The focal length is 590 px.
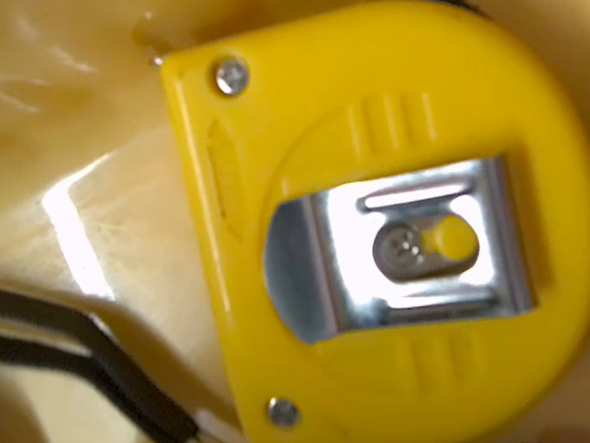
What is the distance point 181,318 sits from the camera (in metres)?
0.107

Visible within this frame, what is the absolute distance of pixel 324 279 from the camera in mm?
78

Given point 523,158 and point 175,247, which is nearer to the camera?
point 523,158

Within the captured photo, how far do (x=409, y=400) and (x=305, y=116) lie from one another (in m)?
0.038

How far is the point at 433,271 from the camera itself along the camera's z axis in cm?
7.5

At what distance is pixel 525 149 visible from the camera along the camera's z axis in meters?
0.072

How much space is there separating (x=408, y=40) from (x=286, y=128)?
0.061 ft

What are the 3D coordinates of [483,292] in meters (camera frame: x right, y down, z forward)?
(0.024, 0.008, 0.074)

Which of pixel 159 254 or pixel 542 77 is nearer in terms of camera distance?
pixel 542 77

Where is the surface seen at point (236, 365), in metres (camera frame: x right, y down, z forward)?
(-0.008, 0.018, 0.084)

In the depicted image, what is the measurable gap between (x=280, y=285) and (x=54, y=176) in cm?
5.2

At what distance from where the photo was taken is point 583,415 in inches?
3.89

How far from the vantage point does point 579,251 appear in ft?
0.242

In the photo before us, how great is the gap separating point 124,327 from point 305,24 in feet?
0.207

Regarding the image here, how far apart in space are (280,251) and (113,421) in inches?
2.19

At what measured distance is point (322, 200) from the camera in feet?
0.249

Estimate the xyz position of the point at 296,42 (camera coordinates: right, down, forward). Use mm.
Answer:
(0, -22, 74)

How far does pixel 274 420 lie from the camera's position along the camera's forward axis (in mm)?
84

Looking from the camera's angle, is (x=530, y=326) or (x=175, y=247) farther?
(x=175, y=247)

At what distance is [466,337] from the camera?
7.8cm
